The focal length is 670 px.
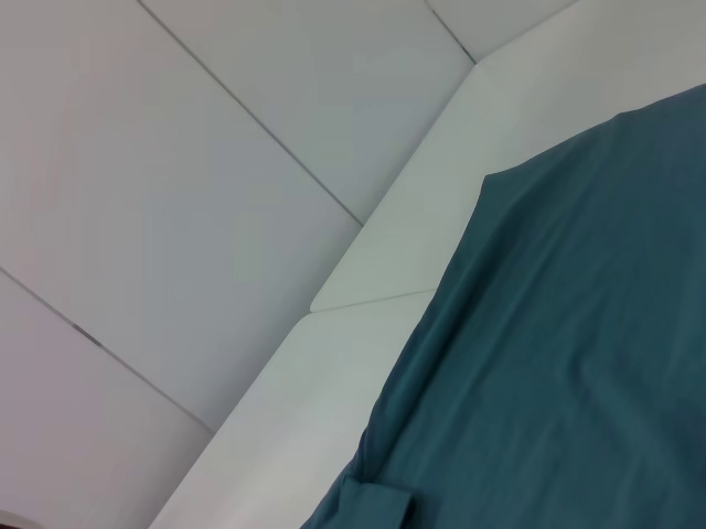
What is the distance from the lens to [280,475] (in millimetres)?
672

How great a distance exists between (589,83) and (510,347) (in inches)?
16.04

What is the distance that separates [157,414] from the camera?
3.002 feet

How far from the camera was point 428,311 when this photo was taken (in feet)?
2.133

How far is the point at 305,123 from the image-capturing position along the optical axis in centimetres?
102.5

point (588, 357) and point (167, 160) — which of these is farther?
point (167, 160)

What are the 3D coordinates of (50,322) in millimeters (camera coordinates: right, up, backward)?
(-391, -70, -856)

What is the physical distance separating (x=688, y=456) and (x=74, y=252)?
758 mm

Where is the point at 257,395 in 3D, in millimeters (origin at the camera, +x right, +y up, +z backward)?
(-132, -168, -875)

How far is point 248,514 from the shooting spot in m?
0.665

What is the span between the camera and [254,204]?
98.5 centimetres

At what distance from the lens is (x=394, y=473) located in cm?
52.7

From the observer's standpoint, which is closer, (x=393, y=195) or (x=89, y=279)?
(x=89, y=279)

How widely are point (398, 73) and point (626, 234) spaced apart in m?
0.677

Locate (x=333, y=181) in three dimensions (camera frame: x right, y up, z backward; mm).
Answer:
(-40, 135, -1050)

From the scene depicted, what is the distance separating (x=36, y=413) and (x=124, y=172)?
327 mm

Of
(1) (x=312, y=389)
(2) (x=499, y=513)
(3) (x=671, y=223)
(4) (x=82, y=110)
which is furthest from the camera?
(4) (x=82, y=110)

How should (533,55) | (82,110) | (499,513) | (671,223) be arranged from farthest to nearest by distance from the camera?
(533,55) → (82,110) → (671,223) → (499,513)

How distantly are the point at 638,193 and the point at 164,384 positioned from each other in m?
0.657

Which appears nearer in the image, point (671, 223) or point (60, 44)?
point (671, 223)

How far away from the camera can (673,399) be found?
0.381 meters

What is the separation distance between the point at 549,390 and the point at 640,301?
86 mm

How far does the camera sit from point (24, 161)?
0.841 m
